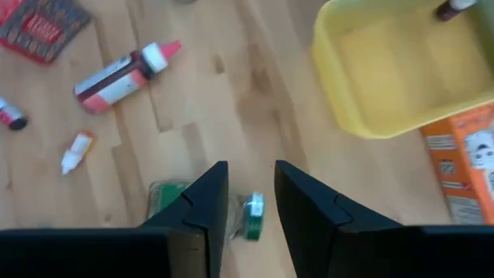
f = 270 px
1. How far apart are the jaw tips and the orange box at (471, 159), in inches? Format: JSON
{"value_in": 9}
